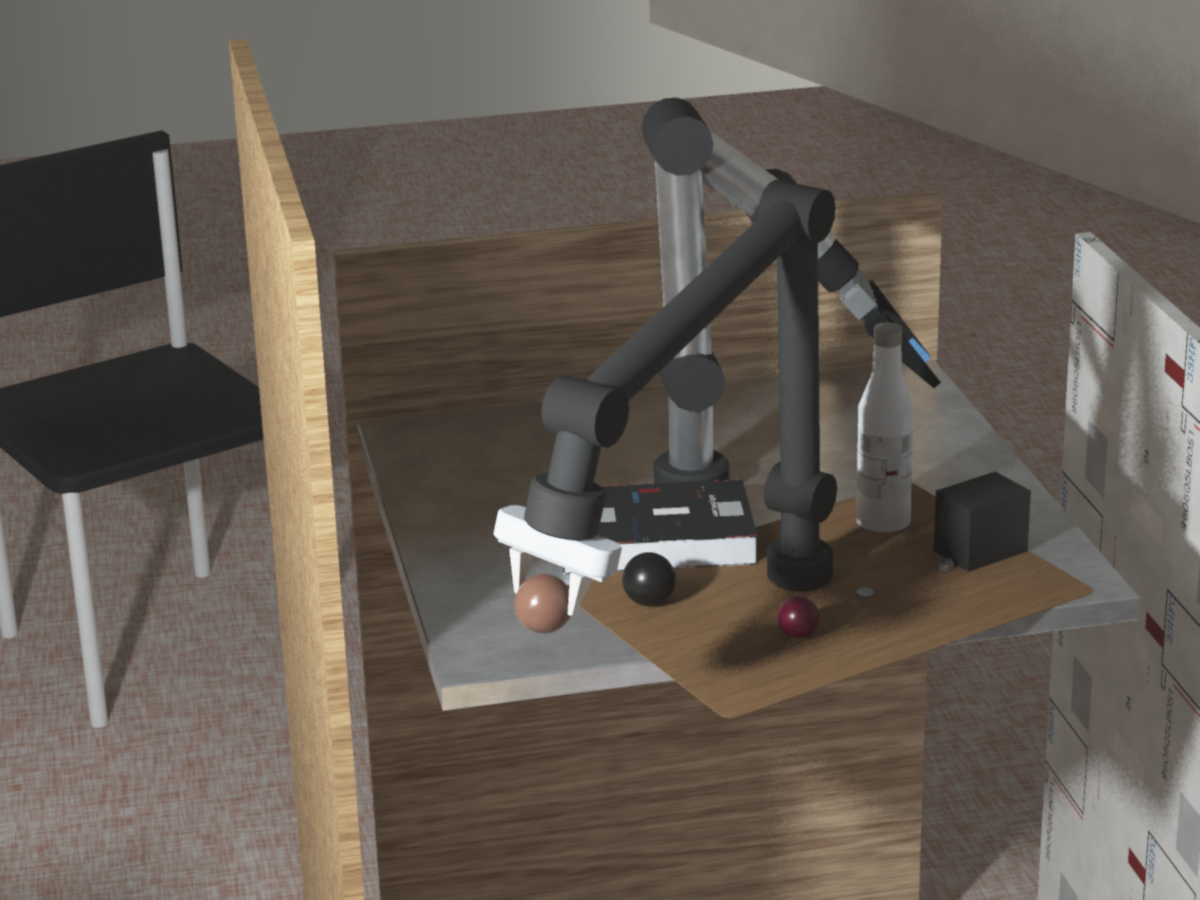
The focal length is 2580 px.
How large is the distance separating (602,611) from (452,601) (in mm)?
161

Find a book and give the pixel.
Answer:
(681,522)

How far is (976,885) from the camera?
12.507ft

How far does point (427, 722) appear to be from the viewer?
336.6cm

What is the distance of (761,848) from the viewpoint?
3563 millimetres

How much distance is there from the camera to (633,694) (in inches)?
134.47

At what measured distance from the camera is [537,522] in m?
2.302

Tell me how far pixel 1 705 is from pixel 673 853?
4.551 feet

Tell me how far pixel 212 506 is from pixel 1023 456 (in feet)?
5.273

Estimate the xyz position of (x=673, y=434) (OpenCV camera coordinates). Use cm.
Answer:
(8.3, -1.8, 291.2)

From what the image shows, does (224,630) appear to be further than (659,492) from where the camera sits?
Yes

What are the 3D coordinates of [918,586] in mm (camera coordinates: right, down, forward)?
(337, 144, 2728)

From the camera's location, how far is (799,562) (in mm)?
2710

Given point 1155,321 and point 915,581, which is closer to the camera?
point 915,581

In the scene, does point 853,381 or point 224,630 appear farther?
point 224,630

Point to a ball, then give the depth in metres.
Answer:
(648, 579), 2.669 metres

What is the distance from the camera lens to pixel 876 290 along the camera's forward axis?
2.955 m

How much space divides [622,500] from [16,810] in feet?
5.289

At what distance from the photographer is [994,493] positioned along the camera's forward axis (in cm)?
275.9
